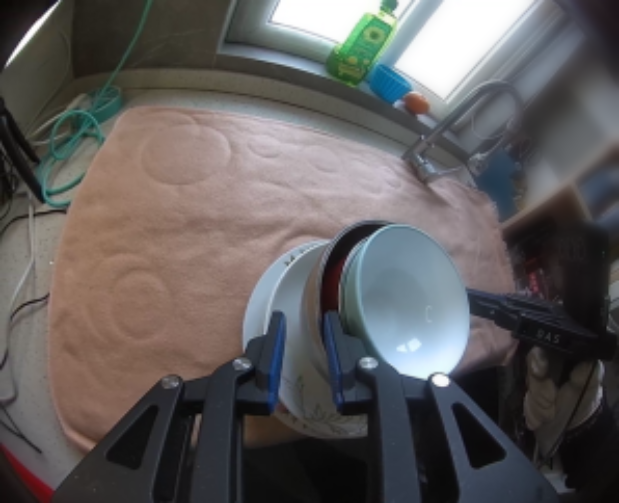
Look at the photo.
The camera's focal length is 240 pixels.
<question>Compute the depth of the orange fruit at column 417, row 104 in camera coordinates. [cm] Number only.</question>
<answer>48</answer>
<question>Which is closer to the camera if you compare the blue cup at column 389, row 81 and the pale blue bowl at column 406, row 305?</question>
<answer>pale blue bowl</answer>
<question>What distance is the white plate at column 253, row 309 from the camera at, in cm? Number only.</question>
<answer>19</answer>
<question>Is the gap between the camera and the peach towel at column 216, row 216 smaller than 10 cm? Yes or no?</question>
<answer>no</answer>
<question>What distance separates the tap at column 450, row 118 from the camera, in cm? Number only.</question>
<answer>34</answer>
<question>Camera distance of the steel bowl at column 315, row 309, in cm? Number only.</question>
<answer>13</answer>
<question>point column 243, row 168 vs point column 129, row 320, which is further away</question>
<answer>point column 243, row 168</answer>
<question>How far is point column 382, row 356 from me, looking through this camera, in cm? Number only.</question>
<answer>11</answer>
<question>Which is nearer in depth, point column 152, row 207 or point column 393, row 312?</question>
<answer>point column 393, row 312</answer>
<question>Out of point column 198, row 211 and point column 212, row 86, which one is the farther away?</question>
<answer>point column 212, row 86</answer>
